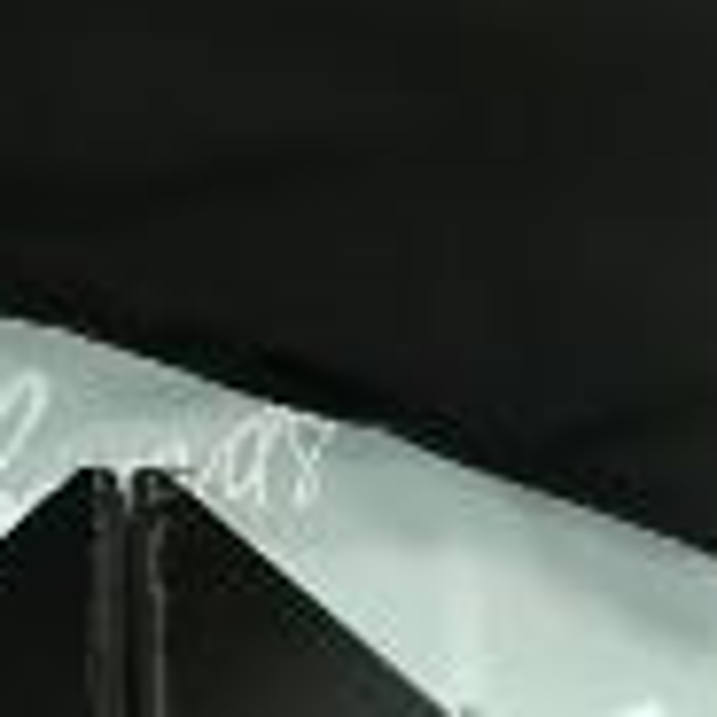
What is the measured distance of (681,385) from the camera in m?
0.44

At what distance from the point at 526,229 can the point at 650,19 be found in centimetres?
5.8

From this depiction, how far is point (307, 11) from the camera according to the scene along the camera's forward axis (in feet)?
1.22

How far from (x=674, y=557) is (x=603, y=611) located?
0.03 meters

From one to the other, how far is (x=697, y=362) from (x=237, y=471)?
121 millimetres

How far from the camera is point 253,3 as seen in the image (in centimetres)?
36.4

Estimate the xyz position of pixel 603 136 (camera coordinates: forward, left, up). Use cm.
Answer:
(42.1, -5.4, 4.9)

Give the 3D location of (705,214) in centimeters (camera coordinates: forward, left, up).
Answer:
(44.1, -7.9, 3.3)

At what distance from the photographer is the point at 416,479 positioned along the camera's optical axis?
412 millimetres

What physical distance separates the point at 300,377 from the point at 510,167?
67mm

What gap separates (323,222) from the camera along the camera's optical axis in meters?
0.38

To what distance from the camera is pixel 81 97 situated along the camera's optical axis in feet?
1.12

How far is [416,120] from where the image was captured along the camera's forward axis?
391mm

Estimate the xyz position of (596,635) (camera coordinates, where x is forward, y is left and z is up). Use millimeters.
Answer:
(450, -55, -64)

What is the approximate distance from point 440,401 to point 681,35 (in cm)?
10.3

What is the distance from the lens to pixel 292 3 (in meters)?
0.37

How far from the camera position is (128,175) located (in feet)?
1.16

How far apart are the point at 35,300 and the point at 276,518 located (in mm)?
75
